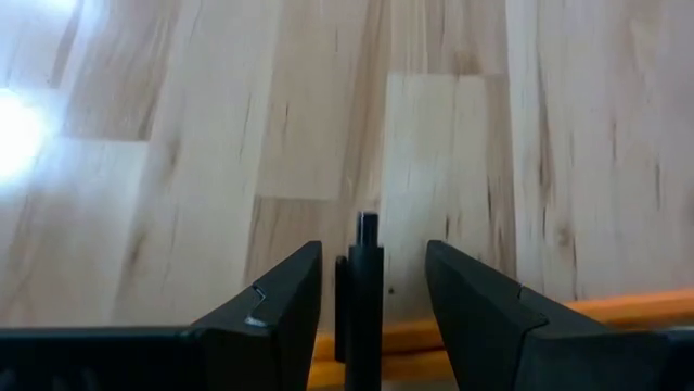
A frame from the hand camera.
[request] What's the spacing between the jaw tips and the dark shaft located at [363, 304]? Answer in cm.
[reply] 1.7 centimeters
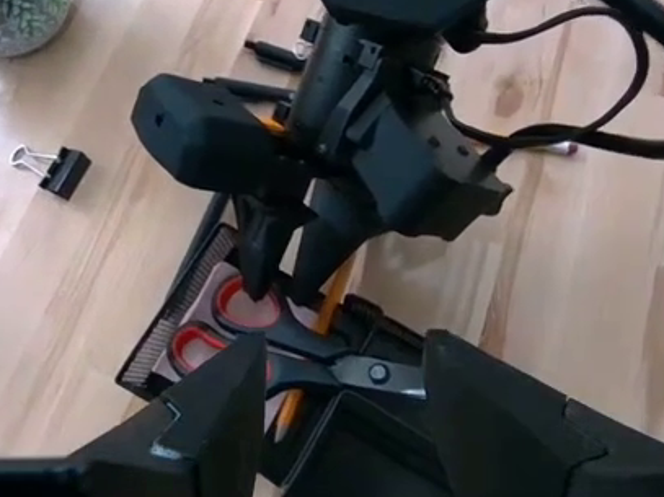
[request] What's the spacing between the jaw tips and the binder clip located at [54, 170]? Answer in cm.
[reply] 31.5 centimeters
